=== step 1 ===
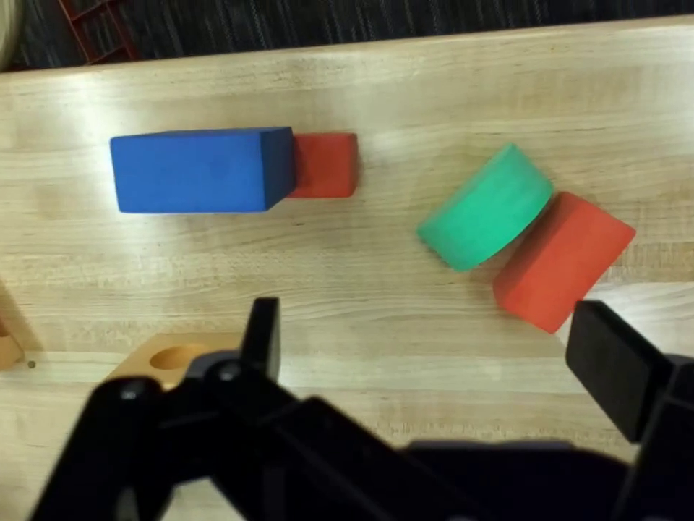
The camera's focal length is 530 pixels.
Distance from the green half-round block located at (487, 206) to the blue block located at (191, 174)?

16.3 cm.

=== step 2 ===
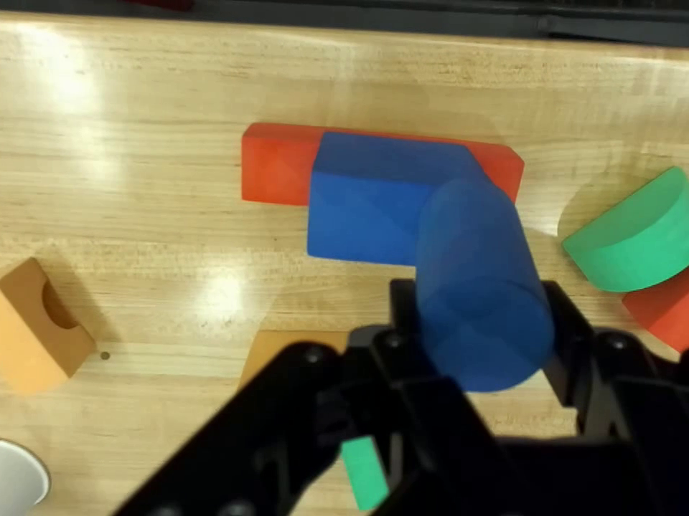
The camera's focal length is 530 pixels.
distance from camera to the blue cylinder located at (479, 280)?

13.5 cm.

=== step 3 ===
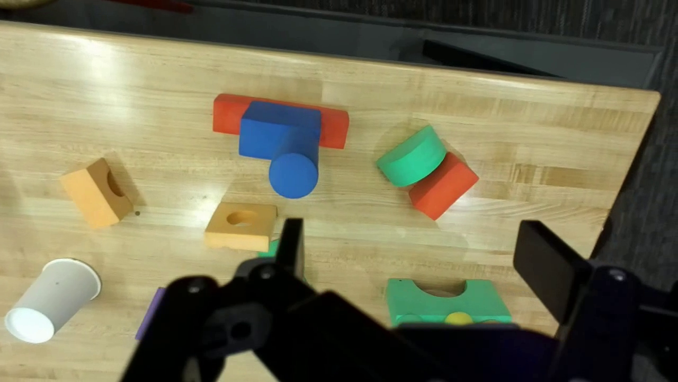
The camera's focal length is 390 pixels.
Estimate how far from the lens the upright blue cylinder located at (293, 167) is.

29.1 cm.

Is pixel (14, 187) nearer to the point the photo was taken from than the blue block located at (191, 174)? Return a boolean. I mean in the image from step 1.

False

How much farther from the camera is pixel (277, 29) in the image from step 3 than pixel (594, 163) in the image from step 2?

106.1 cm.

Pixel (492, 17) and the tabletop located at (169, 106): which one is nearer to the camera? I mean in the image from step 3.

The tabletop located at (169, 106).

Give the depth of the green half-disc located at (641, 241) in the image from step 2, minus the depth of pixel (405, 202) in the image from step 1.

-6.7 cm.

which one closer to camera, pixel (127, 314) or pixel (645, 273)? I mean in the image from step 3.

Pixel (127, 314).

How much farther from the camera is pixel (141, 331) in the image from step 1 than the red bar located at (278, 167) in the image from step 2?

12.4 cm.

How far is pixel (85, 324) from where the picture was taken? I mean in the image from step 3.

59.3 cm.

